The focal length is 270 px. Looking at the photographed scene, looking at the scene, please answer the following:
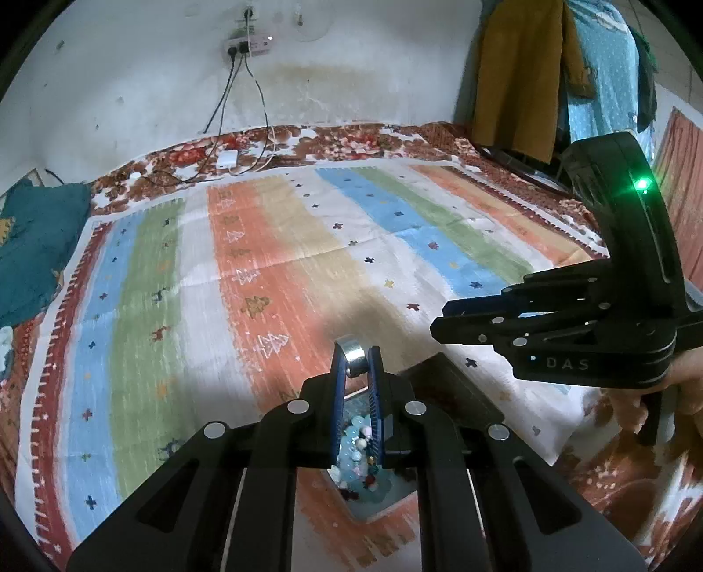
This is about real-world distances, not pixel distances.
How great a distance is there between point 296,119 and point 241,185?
20.30 inches

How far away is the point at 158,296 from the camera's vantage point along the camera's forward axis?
0.327m

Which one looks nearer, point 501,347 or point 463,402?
point 501,347

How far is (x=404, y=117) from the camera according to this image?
1.112 metres

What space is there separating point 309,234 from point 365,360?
1.299 ft

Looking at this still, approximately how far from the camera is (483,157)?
3.450 ft

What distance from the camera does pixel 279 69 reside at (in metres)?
0.741

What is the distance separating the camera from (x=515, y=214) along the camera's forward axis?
2.253 feet

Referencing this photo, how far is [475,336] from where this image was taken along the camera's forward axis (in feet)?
0.461

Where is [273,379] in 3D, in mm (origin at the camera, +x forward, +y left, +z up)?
(262, 87, -93)

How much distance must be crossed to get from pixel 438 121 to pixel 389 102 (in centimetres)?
29.1

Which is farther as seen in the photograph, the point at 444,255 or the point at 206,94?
the point at 206,94

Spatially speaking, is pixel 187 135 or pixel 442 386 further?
pixel 187 135

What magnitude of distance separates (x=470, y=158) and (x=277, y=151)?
2.713 ft

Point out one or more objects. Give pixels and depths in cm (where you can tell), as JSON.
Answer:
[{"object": "silver ring", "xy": [354, 354]}, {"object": "beads", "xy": [358, 445], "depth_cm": 21.1}]

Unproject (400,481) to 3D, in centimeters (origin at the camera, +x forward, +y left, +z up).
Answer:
(19.3, -3.9, -16.7)

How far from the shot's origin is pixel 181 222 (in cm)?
48.5

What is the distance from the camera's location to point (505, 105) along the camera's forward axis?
0.918 metres
